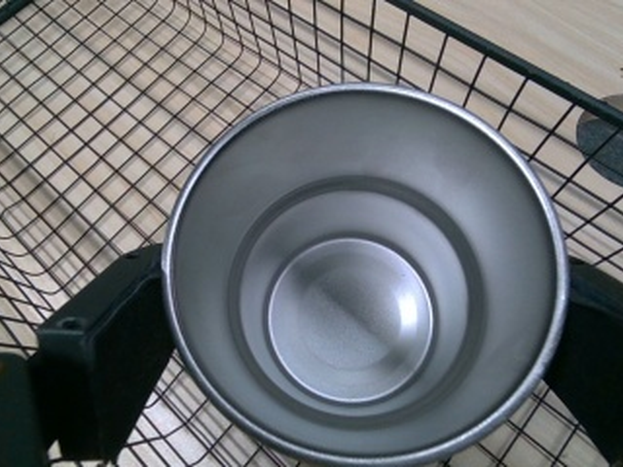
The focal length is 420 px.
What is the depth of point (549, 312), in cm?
7.1
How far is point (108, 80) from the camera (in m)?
0.219
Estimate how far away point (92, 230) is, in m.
0.189
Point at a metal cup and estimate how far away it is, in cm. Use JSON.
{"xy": [365, 267], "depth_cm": 10.6}
